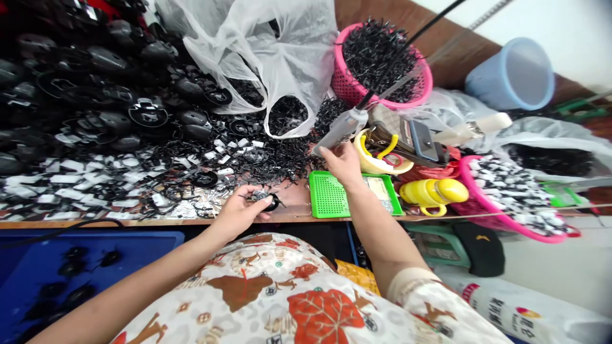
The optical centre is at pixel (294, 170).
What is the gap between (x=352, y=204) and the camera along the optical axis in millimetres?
300

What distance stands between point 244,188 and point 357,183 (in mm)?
216

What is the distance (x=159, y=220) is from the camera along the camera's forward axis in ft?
0.901

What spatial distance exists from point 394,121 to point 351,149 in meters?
0.254

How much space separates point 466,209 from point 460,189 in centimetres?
18.1

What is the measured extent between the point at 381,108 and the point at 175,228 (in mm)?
697

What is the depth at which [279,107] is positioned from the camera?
1.422 ft

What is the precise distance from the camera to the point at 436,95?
0.497m

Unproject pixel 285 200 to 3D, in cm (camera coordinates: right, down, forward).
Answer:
(-2.1, 9.7, 37.0)

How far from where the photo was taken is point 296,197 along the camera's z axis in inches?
14.96

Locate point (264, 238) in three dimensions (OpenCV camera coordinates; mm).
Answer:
(-66, 200, 334)

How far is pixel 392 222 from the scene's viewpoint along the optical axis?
0.895ft

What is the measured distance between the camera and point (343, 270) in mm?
525

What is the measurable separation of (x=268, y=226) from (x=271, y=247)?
249 millimetres

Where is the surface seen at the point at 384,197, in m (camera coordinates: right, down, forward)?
(0.257, 0.100, 0.432)

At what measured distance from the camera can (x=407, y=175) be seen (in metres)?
0.484

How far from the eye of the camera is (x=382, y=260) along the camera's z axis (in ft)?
0.855

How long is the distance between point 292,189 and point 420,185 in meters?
0.360
